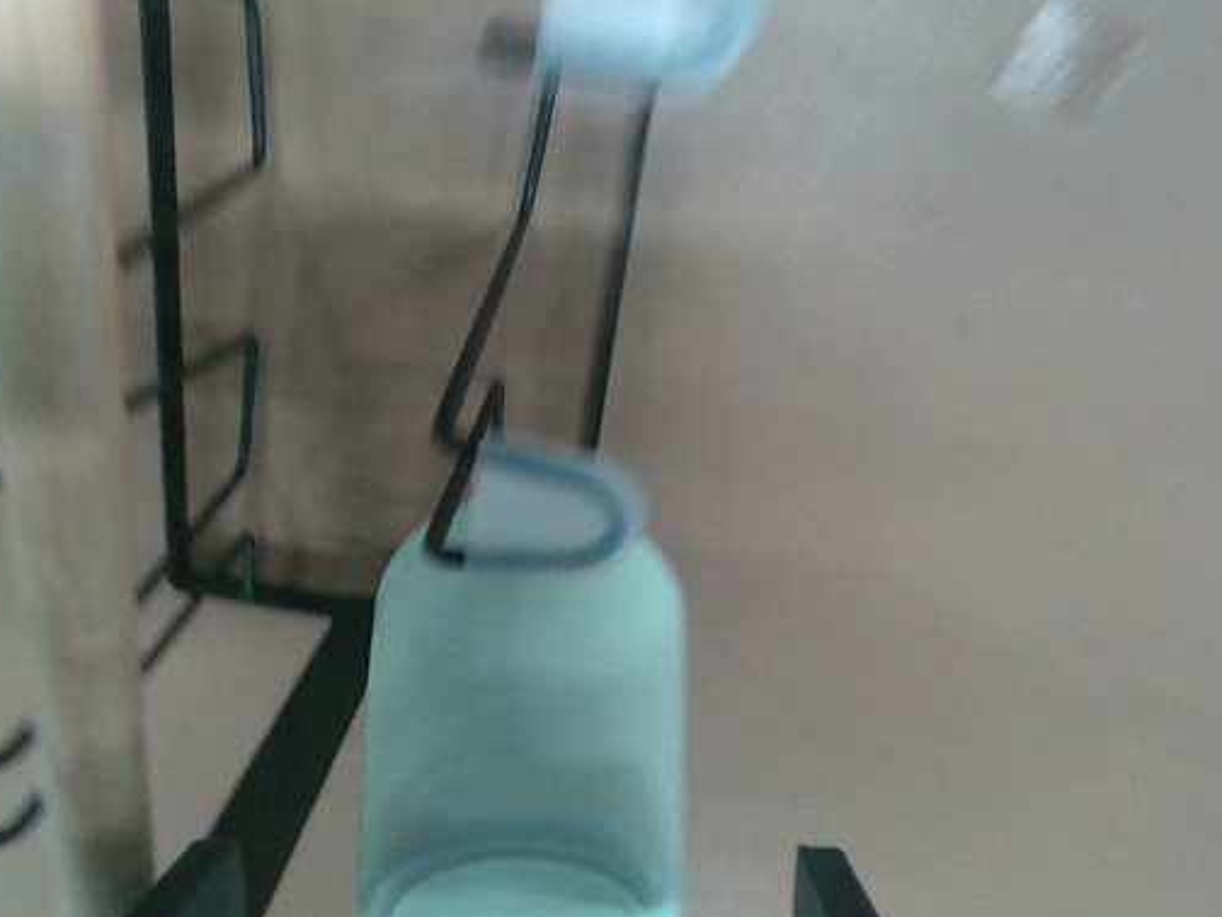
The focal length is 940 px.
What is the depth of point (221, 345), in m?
0.277
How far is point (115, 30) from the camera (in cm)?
24.2
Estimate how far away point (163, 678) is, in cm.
32.9
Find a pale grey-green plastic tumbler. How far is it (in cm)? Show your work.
Position in the image: (527, 665)
Edge pixels: (367, 722), (682, 734)
Size in the image = √((682 - 367)² + (734 - 722)²) = 315 px
True size ≈ 6.6 cm
Depth = focal length · true size / size in the image = 940 · 6.6 / 315 = 19.7 cm
